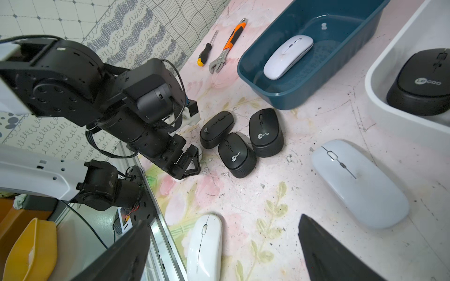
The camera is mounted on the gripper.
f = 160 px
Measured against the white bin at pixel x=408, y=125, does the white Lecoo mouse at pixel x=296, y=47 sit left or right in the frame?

Left

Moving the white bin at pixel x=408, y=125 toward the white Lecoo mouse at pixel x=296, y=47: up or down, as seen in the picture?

Up

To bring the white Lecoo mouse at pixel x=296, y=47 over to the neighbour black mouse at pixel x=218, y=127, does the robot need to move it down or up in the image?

Down

